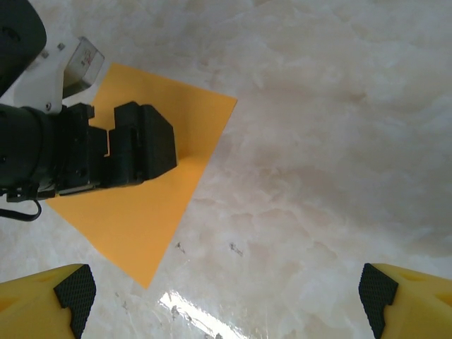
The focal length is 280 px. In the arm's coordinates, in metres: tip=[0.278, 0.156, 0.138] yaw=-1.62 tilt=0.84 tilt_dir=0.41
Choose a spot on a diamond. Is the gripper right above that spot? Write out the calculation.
Diamond: at (141, 219)
Spot straight below the gripper: (303, 263)
Offset right in the picture ≈ -0.154 m
Offset up in the picture ≈ 0.040 m
Picture right, in the arm's axes = (cos(yaw), sin(yaw)) = (cos(-1.62), sin(-1.62)) = (-0.049, -0.999)
Picture up, in the arm's axes = (-sin(yaw), cos(yaw)) = (0.999, -0.049)
Move = offset right · picture right + offset up · picture up = -0.154 · (-0.049, -0.999) + 0.040 · (0.999, -0.049) = (0.048, 0.152) m
Goal = tip + move = (0.278, 0.156) + (0.048, 0.152) = (0.326, 0.308) m
Distance to move = √(0.048² + 0.152²) = 0.159 m
Lined up (within 0.02 m)? 0.159 ≥ 0.02, so no
